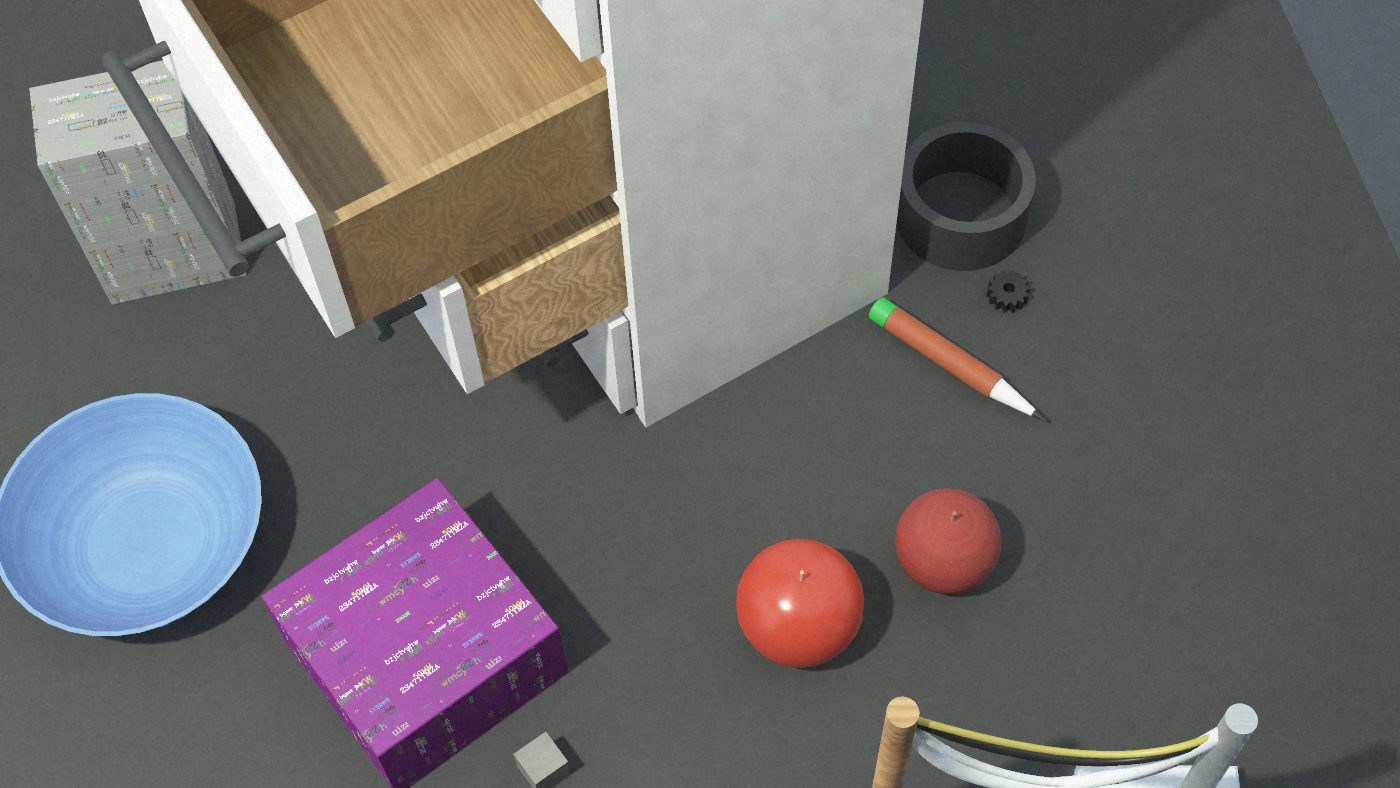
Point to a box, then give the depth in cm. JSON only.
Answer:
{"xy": [418, 634], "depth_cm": 117.7}

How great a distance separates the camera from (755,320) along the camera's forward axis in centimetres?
129.5

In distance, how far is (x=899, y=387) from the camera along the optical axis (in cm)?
133.9

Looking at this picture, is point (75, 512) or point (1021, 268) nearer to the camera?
point (75, 512)

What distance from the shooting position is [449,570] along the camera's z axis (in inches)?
47.14

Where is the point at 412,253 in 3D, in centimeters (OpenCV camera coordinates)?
(-15.3, -7.5, 104.6)

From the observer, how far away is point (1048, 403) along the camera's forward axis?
133.1cm

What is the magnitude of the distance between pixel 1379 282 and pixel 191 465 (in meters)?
0.824

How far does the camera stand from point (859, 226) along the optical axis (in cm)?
127.4

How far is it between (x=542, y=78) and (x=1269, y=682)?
1.916ft

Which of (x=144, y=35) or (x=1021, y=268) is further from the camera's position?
(x=144, y=35)

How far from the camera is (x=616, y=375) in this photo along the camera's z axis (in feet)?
4.183

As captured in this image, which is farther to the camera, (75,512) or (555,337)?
(75,512)

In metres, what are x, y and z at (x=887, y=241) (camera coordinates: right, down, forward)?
(0.125, -0.102, 1.313)

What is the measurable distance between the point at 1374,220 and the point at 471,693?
28.47 inches

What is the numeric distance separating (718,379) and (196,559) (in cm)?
36.4

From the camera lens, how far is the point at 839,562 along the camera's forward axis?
3.961 feet

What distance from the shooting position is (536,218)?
1.086 m
